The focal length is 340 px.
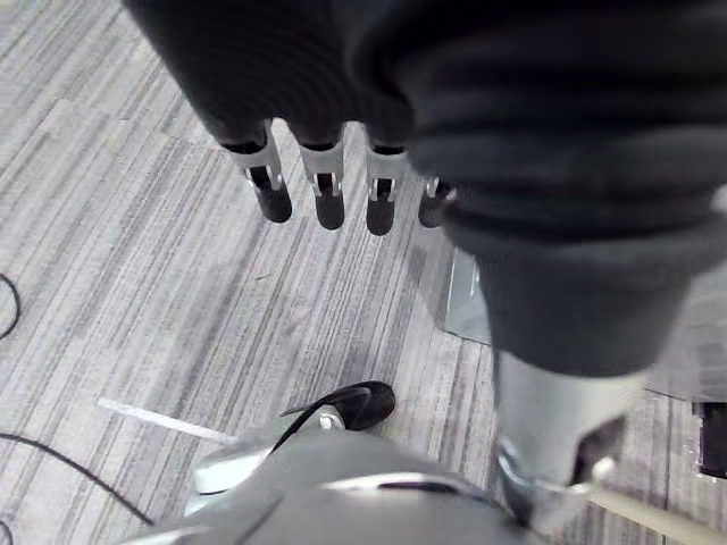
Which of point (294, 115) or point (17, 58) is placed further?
point (17, 58)

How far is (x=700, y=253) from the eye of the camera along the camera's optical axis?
0.046 metres

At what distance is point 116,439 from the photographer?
507mm

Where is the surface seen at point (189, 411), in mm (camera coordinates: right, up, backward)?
(-285, -200, -532)

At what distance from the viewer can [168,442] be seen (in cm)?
51.6

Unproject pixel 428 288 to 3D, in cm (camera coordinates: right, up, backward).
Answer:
(10.5, -1.2, -64.2)

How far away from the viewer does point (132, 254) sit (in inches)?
23.10

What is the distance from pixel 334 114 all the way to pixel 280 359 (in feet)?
1.791

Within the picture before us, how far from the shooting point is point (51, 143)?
621mm

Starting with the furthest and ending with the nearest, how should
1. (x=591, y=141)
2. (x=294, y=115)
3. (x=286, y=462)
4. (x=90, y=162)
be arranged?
(x=90, y=162), (x=286, y=462), (x=294, y=115), (x=591, y=141)

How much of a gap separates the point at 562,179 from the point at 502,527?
0.118 meters

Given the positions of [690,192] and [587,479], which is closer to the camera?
[690,192]

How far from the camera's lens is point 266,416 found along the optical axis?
0.544 meters

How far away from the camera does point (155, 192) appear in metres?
0.623

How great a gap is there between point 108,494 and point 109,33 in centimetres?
86.0

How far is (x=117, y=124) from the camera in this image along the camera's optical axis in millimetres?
650

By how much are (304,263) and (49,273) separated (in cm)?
41.2

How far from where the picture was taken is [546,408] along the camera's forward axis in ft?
0.218

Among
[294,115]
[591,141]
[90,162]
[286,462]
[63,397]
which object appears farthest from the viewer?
[90,162]

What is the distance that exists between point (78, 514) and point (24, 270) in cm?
38.7

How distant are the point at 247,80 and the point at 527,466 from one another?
10.0 cm

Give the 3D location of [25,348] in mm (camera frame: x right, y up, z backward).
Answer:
(-535, -101, -524)

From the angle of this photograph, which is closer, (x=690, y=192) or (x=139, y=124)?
(x=690, y=192)
